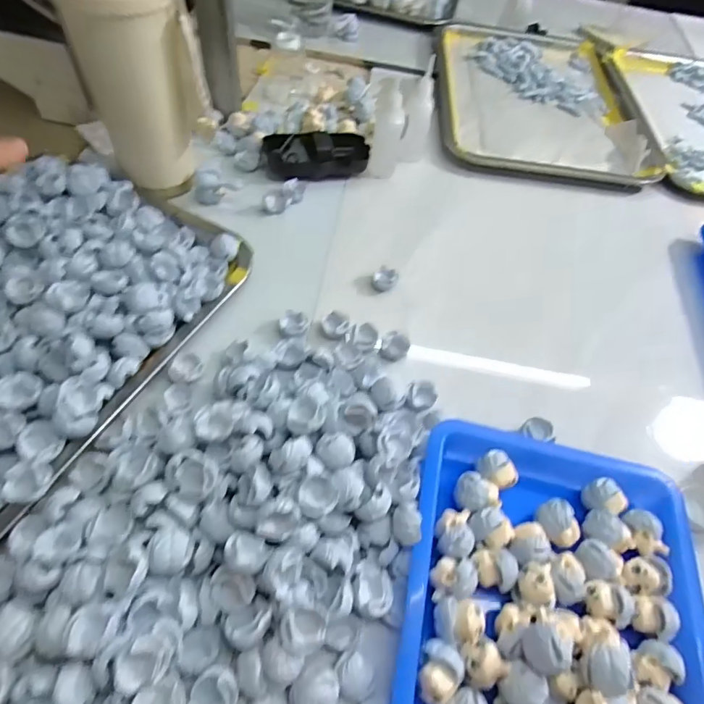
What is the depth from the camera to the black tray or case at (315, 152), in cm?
49.6
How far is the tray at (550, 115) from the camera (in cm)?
63.1
